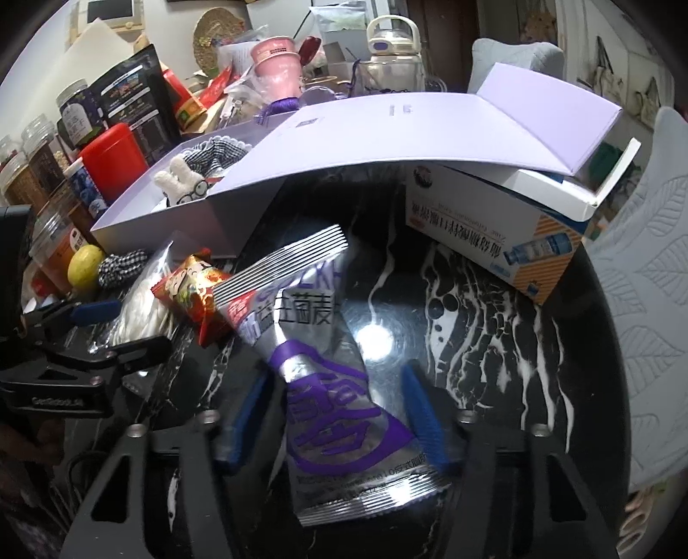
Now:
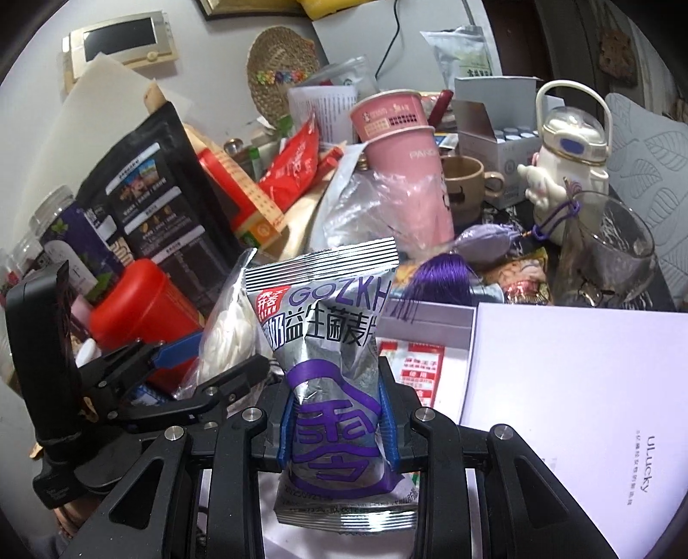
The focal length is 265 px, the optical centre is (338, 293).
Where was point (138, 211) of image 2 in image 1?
[120, 103]
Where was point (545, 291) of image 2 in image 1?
hidden
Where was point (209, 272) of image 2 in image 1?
[155, 138]
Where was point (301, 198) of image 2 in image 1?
[217, 101]
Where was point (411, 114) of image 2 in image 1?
[283, 47]
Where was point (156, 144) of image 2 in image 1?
[140, 65]
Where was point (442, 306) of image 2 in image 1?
[281, 113]
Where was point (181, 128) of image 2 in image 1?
[156, 57]
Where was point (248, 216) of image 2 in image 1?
[185, 101]
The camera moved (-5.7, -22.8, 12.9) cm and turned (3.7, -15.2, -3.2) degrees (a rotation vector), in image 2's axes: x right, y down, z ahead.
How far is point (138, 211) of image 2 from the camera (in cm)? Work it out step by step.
Same point in image 1: (120, 103)
Lens distortion: too large to triangulate
Depth ≈ 21.2 cm
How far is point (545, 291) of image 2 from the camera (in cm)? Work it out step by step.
Same point in image 1: hidden, so can't triangulate
Depth ≈ 18.0 cm
